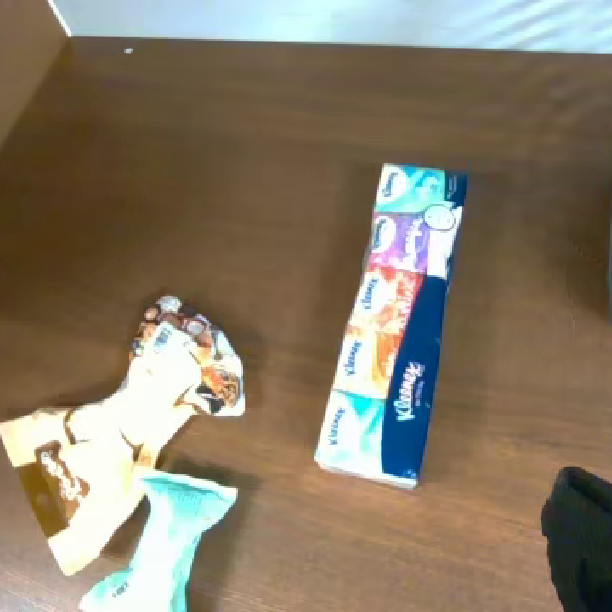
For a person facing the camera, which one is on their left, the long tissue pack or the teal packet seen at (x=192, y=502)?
the long tissue pack
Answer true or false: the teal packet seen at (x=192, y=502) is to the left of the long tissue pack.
true
